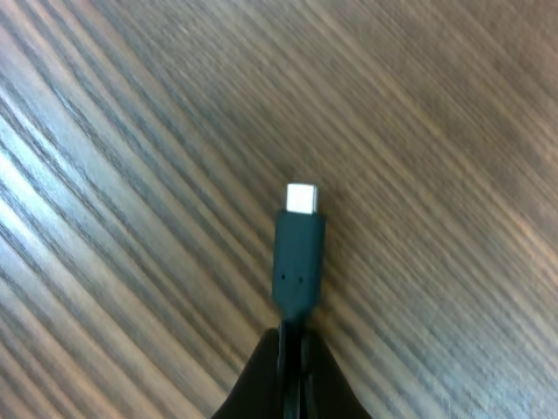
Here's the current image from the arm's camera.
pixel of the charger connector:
(299, 262)
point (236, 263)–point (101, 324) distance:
0.040 m
